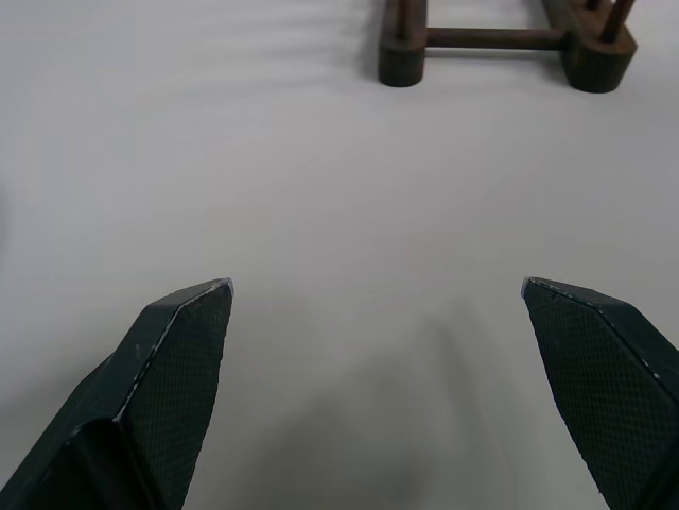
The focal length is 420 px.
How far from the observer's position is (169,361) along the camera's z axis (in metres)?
0.07

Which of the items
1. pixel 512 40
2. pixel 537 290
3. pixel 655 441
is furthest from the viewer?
pixel 512 40

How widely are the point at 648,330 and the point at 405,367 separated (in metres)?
0.06

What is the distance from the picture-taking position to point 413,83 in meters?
0.20

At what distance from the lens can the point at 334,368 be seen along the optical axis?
4.53 inches

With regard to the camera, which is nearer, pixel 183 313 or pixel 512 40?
pixel 183 313

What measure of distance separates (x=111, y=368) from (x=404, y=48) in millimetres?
184

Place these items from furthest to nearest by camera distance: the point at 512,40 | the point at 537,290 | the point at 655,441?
the point at 512,40
the point at 537,290
the point at 655,441

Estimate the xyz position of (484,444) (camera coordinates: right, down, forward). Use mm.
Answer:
(35, 45, 102)

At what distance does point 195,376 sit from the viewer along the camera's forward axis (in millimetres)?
77

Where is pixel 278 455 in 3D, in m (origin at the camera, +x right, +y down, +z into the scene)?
(-0.014, 0.045, 0.097)

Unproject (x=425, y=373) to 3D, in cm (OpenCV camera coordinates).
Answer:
(2.4, 3.2, 11.6)

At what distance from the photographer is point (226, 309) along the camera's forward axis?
0.10m

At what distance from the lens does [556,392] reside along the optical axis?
0.281 feet

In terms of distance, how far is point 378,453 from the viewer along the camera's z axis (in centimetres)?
10.2

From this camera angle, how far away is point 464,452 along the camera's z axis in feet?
0.33

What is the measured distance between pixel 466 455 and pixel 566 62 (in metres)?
0.20

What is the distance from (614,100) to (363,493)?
206 mm

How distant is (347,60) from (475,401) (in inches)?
7.19

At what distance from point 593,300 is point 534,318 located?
1.9cm

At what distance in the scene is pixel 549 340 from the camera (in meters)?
0.09

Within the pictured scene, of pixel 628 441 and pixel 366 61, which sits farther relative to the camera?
pixel 366 61

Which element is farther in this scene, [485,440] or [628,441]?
[485,440]
